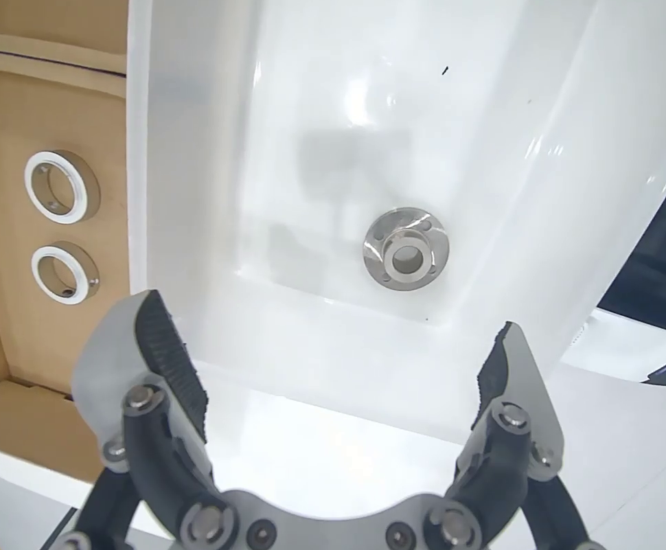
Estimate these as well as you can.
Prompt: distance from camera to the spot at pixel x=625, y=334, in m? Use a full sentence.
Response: Seen from the camera, the spot at pixel x=625, y=334 lies at a depth of 0.592m.

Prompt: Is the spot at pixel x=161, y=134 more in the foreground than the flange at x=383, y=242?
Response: Yes

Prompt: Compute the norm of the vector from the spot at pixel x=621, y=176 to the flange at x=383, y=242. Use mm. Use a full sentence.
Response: The direct distance between the spot at pixel x=621, y=176 and the flange at x=383, y=242 works out to 150mm.

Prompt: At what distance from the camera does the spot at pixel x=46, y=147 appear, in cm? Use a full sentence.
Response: The distance from the camera to the spot at pixel x=46, y=147 is 22.6cm.

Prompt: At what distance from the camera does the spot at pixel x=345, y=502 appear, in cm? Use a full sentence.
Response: Seen from the camera, the spot at pixel x=345, y=502 lies at a depth of 34.4cm.

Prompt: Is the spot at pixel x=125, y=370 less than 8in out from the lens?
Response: Yes

